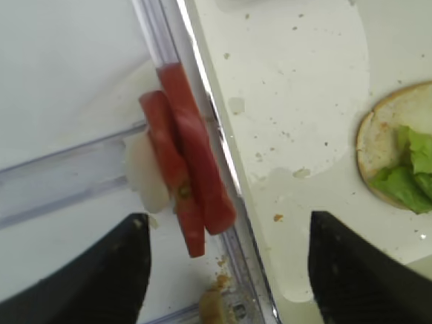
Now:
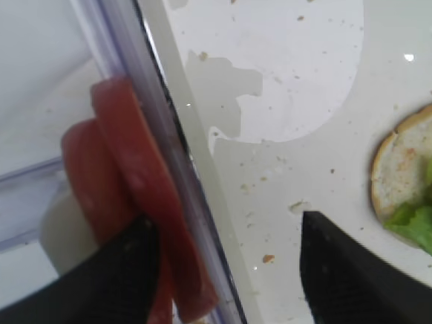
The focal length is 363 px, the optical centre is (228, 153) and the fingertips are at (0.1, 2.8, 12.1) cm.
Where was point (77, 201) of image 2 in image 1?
[149, 139]
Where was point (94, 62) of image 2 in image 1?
[150, 61]
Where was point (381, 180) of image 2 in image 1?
[364, 149]
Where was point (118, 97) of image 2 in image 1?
[175, 73]
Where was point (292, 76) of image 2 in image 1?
[291, 70]
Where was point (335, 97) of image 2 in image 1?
[324, 86]
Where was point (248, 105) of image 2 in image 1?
[259, 89]
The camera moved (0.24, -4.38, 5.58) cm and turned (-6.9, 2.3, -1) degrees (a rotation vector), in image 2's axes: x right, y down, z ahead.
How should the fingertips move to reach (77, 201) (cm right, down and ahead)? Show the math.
Same point in image 1: (149, 139)
Lens distortion: small
Corrected for the turn = (149, 139) rotated by (6.9, -2.3, 1) degrees = (133, 93)
Disparity in y = 93 - 201 = -108 px
Pixels from centre = 93 - 153 = -60 px
Depth = (focal length * move down - pixels from centre * move ahead) / disparity = (363 * (-4.38) - (-60) * 5.58) / (-108) = (-1589.94 - (-334.8)) / (-108) = -1255.14 / (-108) = 11.6 cm
Right of the camera = (x - centre x) * depth / focal length = (77 - 228) * 11.6 / 363 = -4.8 cm
Down from the camera = (y - centre y) * depth / focal length = (201 - 153) * 11.6 / 363 = 1.5 cm
Offset = (right, down, depth) - fingertips = (-4.8, 1.5, 11.6) - (0.1, 2.8, 12.1) = (-4.9, -1.3, -0.5) cm
Would the fingertips close on that exact spot? maybe
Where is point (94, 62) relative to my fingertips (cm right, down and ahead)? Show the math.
Same point in image 1: (150, 61)
Lens distortion: small
Corrected for the turn = (150, 61) rotated by (6.9, -2.3, 1) degrees = (133, 10)
Disparity in y = 10 - 62 = -52 px
Pixels from centre = 10 - 153 = -143 px
Depth = (focal length * move down - pixels from centre * move ahead) / disparity = (363 * (-4.38) - (-143) * 5.58) / (-52) = (-1589.94 - (-797.94)) / (-52) = -792 / (-52) = 15.2 cm
Right of the camera = (x - centre x) * depth / focal length = (94 - 228) * 15.2 / 363 = -5.6 cm
Down from the camera = (y - centre y) * depth / focal length = (62 - 153) * 15.2 / 363 = -3.8 cm
Offset = (right, down, depth) - fingertips = (-5.6, -3.8, 15.2) - (0.1, 2.8, 12.1) = (-5.7, -6.6, 3.1) cm
Would the fingertips close on that exact spot? no
